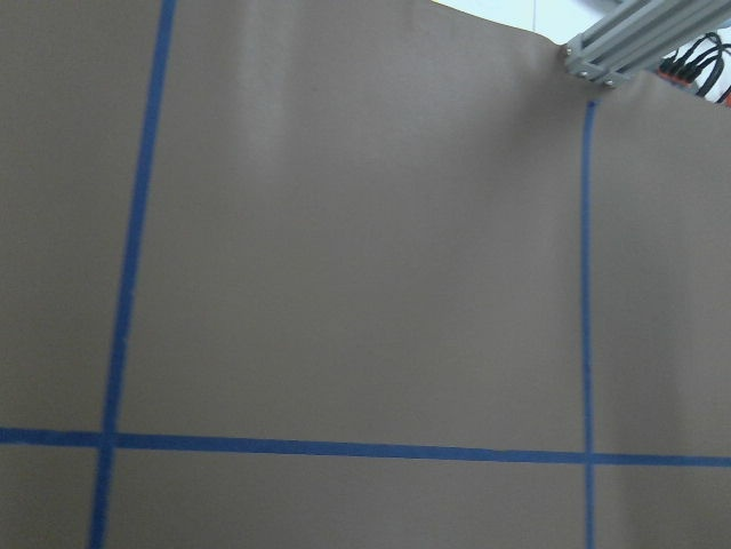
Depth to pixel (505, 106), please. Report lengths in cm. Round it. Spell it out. Fifty centimetres
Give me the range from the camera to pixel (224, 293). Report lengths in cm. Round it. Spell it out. Forty centimetres
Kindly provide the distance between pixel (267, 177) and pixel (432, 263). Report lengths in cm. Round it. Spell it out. Sixteen centimetres
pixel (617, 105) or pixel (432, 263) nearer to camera Pixel (432, 263)
